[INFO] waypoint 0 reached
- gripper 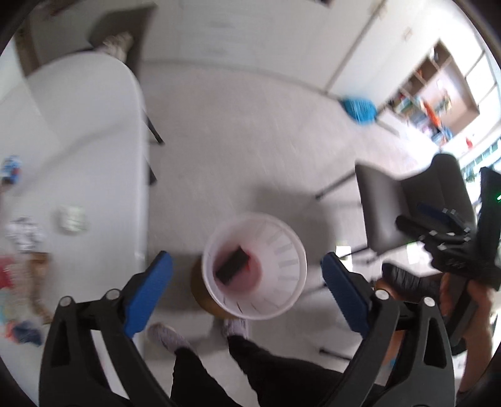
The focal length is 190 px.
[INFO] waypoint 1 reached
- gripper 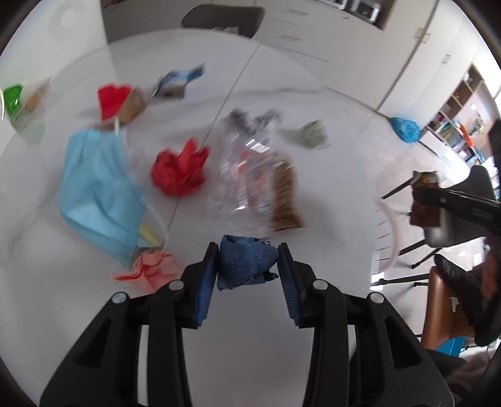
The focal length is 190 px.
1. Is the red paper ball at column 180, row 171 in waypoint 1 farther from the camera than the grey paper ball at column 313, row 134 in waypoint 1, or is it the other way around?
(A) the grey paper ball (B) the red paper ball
A
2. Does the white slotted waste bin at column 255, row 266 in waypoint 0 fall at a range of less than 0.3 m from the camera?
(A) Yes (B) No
B
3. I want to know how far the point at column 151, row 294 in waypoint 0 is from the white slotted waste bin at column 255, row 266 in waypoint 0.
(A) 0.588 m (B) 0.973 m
A
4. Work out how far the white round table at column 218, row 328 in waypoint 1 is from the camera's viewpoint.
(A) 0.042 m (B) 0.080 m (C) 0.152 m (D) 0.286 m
C
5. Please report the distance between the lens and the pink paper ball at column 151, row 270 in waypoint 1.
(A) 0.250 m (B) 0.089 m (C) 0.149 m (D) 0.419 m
C
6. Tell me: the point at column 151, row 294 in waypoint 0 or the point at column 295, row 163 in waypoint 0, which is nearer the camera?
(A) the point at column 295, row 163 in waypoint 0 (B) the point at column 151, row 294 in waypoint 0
B
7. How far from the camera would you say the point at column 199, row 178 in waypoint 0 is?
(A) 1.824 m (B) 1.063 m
B
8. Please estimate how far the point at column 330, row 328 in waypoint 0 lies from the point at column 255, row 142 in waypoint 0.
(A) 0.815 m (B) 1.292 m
B
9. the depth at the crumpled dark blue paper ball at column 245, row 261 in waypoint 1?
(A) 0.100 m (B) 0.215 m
A
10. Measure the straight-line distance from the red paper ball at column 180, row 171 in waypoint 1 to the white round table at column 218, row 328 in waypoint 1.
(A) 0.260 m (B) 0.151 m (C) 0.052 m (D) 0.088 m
B
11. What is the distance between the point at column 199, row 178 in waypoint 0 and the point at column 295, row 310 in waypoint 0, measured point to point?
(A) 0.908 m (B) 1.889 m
A
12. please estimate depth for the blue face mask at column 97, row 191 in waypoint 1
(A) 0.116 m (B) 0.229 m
A
